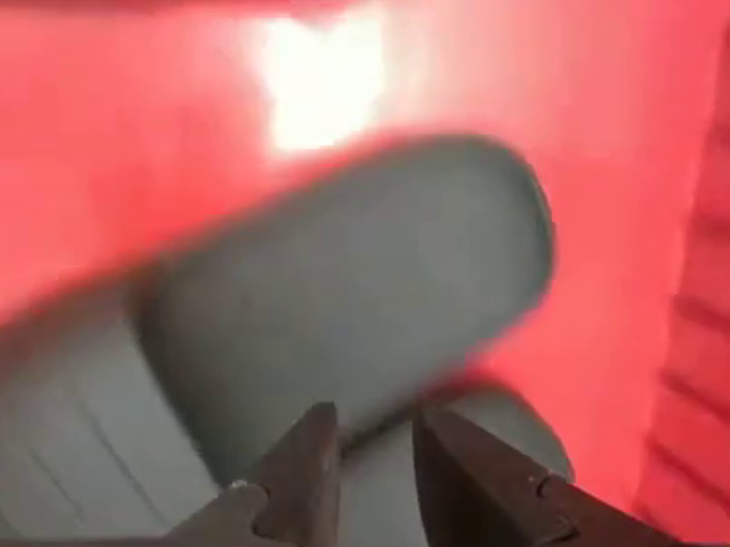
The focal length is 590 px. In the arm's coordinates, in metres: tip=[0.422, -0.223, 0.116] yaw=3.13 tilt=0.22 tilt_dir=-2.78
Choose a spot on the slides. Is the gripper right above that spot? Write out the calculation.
Slides: at (338, 300)
Spot straight below the gripper: (302, 309)
Offset right in the picture ~ 0.012 m
Offset up in the picture ~ 0.002 m
Picture right, in the arm's axes = (cos(yaw), sin(yaw)) = (cos(3.13), sin(3.13)) = (-1.000, 0.012)
Picture up, in the arm's axes = (-sin(yaw), cos(yaw)) = (-0.012, -1.000)
Move = offset right * picture right + offset up * picture up = 0.012 * (-1.000, 0.012) + 0.002 * (-0.012, -1.000) = (-0.012, -0.002) m
Target = tip + move = (0.422, -0.223) + (-0.012, -0.002) = (0.410, -0.225) m
Distance to move = sqrt((-0.012)**2 + (-0.002)**2) = 0.012 m
Lined up (within 0.02 m)? 0.012 < 0.02, so yes
